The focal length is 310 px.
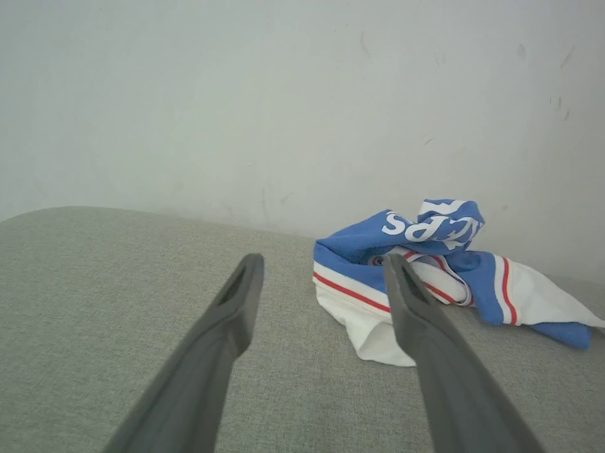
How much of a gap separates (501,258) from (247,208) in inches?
15.28

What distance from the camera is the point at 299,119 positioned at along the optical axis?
1.492 feet

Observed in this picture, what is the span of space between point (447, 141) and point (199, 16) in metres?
0.379

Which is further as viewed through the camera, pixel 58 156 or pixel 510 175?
pixel 58 156

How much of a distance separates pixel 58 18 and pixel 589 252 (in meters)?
0.899

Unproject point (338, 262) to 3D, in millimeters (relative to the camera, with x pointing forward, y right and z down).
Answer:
(273, 32, 32)

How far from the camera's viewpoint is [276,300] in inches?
10.88

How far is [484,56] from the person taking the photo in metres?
0.375

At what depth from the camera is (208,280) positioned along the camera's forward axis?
0.295 metres

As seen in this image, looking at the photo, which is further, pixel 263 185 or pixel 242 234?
pixel 263 185

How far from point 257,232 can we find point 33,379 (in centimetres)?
24.6

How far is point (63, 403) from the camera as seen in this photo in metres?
0.187

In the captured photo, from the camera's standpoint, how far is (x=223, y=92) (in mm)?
451

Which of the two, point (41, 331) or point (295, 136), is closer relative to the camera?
point (41, 331)

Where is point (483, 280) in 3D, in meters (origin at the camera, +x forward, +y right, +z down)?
(0.275, 0.168, 0.051)

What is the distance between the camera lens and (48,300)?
10.15 inches

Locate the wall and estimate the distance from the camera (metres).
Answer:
[247, 95], 0.449 metres

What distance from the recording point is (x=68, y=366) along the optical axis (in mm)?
207
